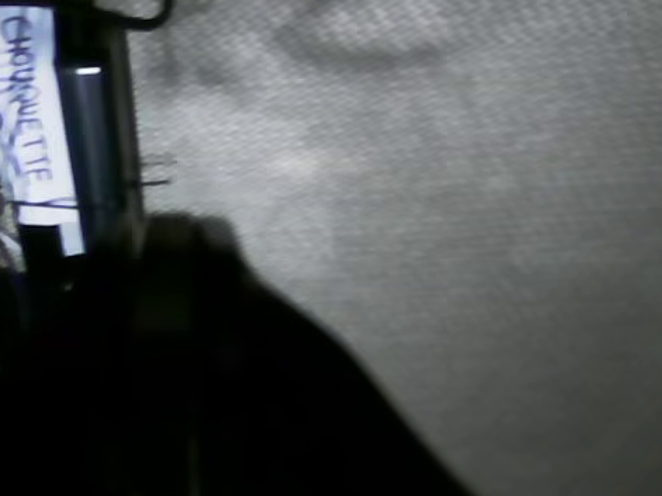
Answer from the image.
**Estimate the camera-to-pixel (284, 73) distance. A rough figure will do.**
67 cm

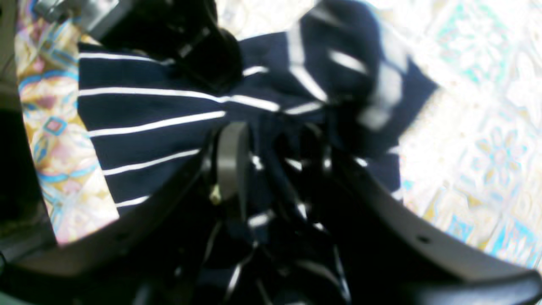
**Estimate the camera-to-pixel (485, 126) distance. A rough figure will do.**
23 cm

